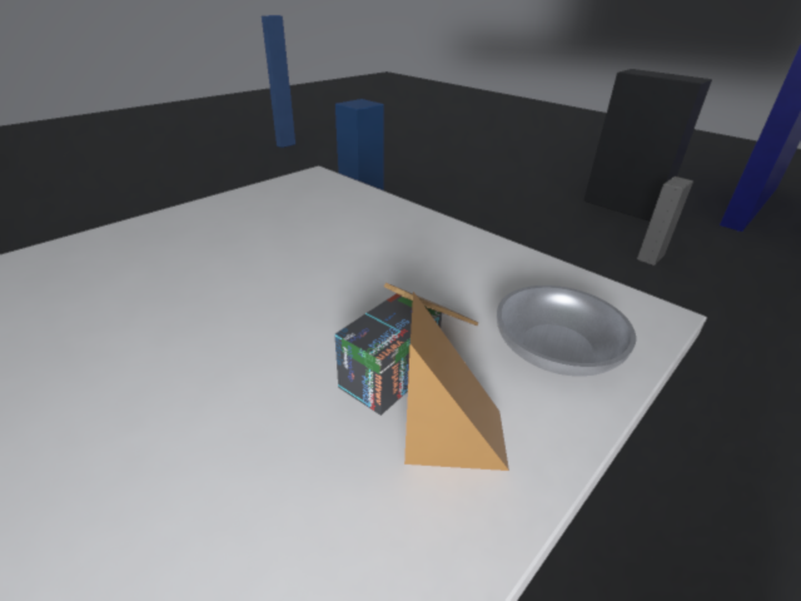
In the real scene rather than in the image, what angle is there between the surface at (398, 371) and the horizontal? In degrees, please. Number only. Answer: 90
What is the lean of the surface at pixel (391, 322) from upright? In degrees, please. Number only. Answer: 90
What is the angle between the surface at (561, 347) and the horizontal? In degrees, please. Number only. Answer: 0
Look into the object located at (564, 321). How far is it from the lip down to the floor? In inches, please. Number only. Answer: 1.2
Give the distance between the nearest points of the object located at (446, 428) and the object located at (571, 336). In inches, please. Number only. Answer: 2.1
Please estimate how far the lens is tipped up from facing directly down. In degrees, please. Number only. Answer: 56
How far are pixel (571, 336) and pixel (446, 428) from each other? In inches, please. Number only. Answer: 8.4
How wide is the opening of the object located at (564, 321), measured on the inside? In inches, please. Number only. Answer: 4.7
